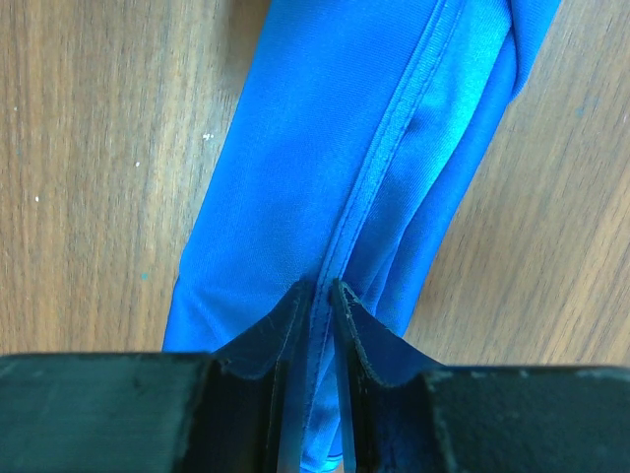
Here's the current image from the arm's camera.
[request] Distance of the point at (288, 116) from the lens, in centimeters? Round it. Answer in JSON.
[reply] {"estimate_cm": 13}
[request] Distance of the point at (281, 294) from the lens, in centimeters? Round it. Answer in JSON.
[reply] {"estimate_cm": 15}
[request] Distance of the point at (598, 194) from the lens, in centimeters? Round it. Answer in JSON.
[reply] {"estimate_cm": 13}
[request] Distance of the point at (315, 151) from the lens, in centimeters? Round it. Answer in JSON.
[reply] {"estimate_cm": 13}
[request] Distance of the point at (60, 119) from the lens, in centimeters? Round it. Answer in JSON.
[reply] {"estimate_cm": 15}
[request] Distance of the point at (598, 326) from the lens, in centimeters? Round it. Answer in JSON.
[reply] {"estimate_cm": 15}
